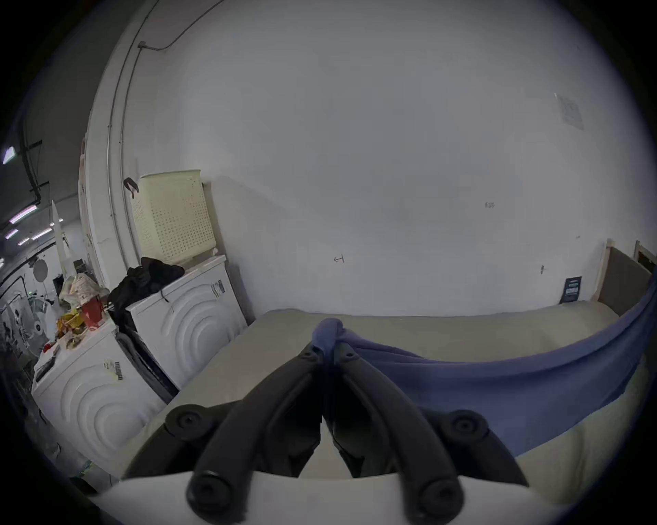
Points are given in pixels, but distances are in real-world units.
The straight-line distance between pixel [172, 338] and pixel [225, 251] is 61.6 centimeters.
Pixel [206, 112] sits 77.4 centimeters from the camera.
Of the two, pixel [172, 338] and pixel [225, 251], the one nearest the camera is pixel [172, 338].
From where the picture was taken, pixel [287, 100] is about 64.6 centimeters away.
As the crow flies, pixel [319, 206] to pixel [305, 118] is 39.3 centimeters.
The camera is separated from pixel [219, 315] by 85.9 centimeters.
